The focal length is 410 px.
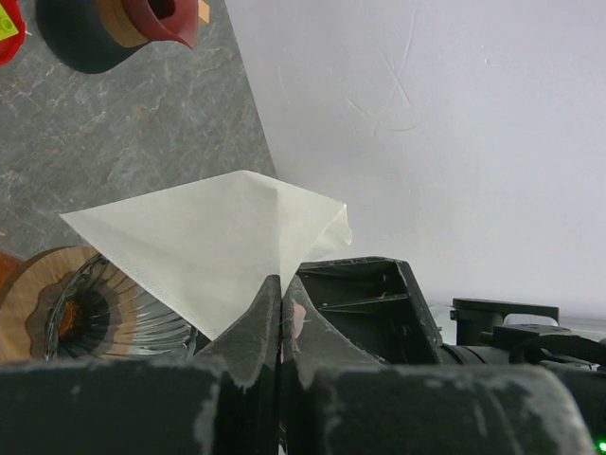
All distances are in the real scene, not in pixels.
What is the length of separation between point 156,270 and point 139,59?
412 mm

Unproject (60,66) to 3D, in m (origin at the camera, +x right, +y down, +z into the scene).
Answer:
(-0.242, -0.160, 0.395)

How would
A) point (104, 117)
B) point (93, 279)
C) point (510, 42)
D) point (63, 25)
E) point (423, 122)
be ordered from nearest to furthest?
point (93, 279) → point (63, 25) → point (104, 117) → point (510, 42) → point (423, 122)

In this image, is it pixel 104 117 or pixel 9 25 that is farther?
pixel 104 117

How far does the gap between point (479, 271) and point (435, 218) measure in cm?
14.1

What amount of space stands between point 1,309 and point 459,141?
0.638 metres

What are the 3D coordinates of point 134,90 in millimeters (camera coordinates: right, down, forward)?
(-201, -163, 479)

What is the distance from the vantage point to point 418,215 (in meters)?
0.767

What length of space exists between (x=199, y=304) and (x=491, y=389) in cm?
14.1

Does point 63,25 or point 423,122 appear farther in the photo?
point 423,122

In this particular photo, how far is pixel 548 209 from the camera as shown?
67.8 cm

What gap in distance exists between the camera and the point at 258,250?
0.531ft

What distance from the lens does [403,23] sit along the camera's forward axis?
600mm

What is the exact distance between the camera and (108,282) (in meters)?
0.274

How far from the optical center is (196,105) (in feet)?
1.895

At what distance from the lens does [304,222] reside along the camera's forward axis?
163mm

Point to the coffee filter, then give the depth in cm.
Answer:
(211, 238), 16.8 cm

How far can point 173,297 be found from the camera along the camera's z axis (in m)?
0.162
